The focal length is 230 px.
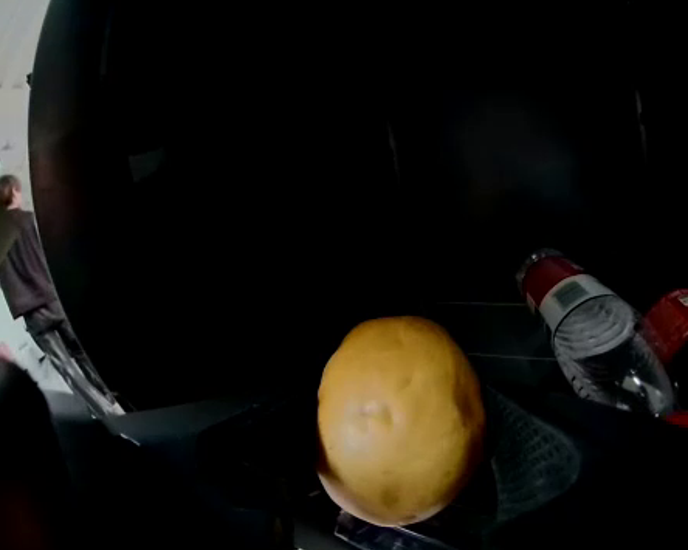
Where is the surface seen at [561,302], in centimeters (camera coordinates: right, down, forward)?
(15.4, 2.3, 12.3)

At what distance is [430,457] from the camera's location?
0.204 feet

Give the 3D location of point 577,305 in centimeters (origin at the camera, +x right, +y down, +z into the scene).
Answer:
(15.8, 2.4, 11.1)

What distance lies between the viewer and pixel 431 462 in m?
0.061

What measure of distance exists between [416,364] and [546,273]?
179 millimetres

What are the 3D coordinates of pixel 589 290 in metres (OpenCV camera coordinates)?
(0.170, 0.014, 0.109)

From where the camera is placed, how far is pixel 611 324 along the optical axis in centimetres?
9.1

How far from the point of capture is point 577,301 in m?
0.113

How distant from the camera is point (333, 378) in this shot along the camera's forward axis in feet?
0.269

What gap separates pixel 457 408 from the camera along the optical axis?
0.215 feet

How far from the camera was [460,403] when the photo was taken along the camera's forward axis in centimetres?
6.7

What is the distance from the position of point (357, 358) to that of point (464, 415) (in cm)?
4.2

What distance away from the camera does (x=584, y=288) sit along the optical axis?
112 mm

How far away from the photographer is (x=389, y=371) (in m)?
0.073
